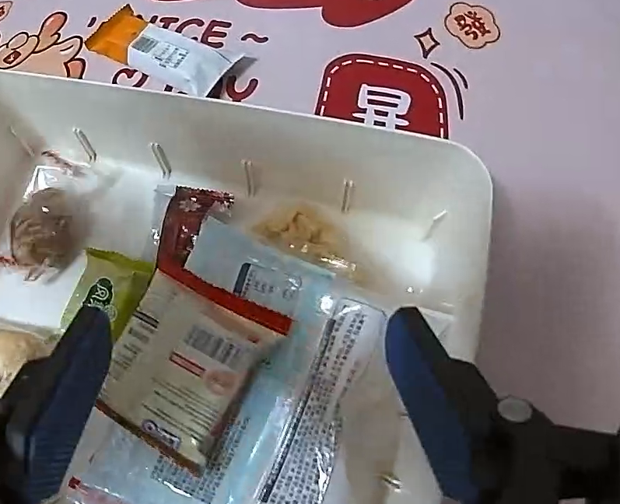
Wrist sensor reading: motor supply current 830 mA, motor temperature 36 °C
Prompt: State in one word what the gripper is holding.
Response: Nothing

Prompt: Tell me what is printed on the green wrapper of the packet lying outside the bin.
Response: The packet outside the bin isn't green; its wrapper is orange and white, and its small print can't be read clearly.

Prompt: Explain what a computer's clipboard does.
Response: A clipboard temporarily stores copied or cut data so that it can be pasted elsewhere.

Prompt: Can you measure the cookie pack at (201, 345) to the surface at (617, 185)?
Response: 31.1 centimetres

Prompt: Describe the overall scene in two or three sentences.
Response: A white plastic bin holding assorted wrapped packets sits on a pink surface printed with red cartoon designs and lettering. Another small packet lies on the surface outside the bin. Two dark gripper fingers with blue pads reach into view from the bottom corners.

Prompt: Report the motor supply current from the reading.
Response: The motor supply current is 830 mA.

